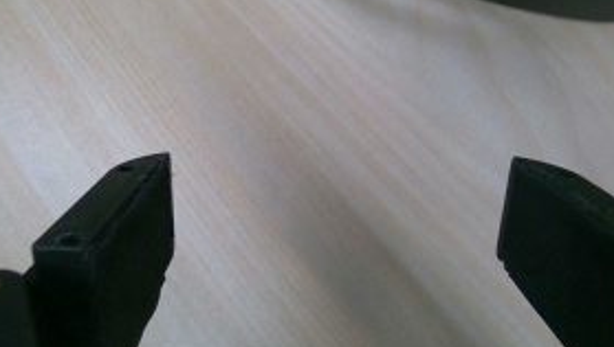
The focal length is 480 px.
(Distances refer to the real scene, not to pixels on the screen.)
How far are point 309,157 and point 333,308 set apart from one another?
49 millimetres

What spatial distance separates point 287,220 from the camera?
0.156 meters

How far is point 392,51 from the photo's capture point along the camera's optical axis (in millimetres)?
159

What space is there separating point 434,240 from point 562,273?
2.82 inches

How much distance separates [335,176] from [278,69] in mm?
41

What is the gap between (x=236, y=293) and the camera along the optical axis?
15.5cm

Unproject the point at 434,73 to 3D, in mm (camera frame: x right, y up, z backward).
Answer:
(42, 33, -158)

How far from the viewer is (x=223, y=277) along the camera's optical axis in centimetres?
15.6

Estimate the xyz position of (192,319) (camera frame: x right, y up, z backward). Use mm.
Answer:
(-37, -47, -155)

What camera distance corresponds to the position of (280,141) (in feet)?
0.520

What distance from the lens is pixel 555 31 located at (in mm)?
157

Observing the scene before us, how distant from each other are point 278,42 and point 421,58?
0.048 m

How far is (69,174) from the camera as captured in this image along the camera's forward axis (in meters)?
0.161

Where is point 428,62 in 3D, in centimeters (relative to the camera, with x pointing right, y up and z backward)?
(4.0, 3.7, -15.8)

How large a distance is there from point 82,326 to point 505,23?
15.2cm

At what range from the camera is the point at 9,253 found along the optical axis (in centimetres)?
16.0

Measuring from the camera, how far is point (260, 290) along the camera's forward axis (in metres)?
0.155
